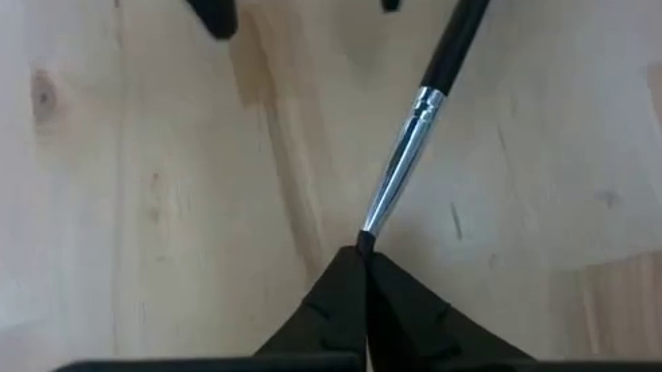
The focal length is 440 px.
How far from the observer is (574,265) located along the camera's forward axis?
112mm

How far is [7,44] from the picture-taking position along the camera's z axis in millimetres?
139

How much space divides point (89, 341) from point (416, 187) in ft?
0.330

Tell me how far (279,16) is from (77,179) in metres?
0.078

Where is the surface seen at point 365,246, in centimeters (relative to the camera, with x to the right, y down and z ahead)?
(0.9, 1.5, 10.9)

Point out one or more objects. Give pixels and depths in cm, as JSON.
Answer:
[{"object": "slim black brush", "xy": [453, 40], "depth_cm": 12.3}, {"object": "ferrule", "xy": [368, 227], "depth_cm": 11.5}]

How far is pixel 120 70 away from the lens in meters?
0.134

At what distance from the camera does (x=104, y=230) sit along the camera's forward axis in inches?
4.91

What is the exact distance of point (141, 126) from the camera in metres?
0.130

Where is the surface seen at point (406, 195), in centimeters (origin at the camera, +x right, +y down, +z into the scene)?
(2.0, 0.3, 11.9)

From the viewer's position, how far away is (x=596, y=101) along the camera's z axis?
4.69 inches

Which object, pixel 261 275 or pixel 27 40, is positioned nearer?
pixel 261 275

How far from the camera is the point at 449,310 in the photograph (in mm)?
73

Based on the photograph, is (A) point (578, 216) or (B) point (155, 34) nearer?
(A) point (578, 216)

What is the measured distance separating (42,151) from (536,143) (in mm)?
145

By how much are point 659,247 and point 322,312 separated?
0.310 feet

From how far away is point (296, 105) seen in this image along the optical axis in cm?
12.7
